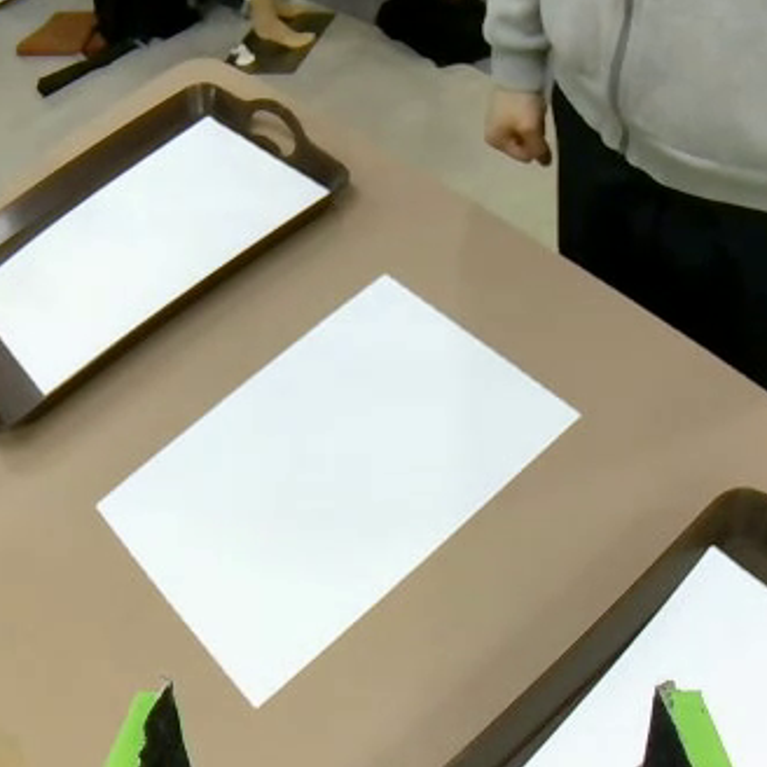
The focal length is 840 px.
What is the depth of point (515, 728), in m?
0.465
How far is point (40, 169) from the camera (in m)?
0.857
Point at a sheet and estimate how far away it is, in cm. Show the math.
Location: (286, 510)
Edges: (176, 607), (483, 344)
Apparent size = √((483 - 176)² + (607 - 344)²) = 404 px
True size ≈ 29.2 cm
Distance from the camera = focal length × true size / apparent size = 840 × 29.2 / 404 = 60.7 cm
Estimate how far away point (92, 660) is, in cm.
53.9
